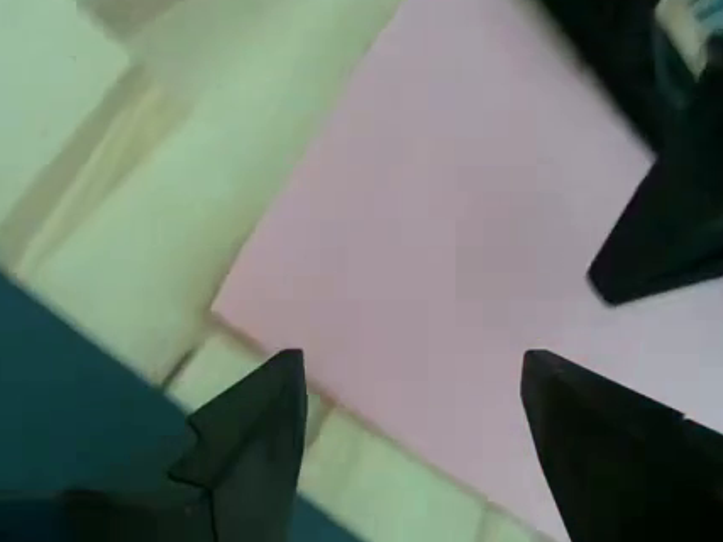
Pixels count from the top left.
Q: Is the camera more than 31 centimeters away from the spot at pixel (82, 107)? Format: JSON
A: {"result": false}
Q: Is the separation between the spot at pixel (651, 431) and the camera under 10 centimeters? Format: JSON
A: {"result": true}
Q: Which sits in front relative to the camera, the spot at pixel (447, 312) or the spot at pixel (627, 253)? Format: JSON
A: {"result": "spot at pixel (627, 253)"}
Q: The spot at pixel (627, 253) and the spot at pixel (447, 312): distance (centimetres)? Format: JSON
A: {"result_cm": 6.5}
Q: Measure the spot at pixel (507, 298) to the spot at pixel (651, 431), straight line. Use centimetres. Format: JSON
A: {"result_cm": 15.5}
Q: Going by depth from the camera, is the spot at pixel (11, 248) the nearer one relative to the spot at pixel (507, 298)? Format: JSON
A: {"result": true}
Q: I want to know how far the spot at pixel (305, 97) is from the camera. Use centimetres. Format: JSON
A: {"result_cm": 18.7}
